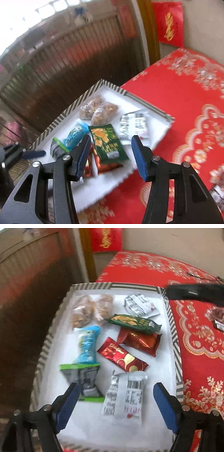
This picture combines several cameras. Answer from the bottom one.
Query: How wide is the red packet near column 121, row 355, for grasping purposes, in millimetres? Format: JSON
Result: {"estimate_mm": 29}
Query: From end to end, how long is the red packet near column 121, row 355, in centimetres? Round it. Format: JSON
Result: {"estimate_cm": 8}
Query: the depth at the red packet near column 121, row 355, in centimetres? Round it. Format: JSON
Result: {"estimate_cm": 18}
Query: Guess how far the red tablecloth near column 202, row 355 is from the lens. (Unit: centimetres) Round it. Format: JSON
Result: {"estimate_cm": 19}
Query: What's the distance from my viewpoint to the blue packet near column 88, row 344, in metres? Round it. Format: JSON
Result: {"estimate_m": 0.18}
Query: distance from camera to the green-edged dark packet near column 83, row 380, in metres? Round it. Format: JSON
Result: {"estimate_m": 0.15}
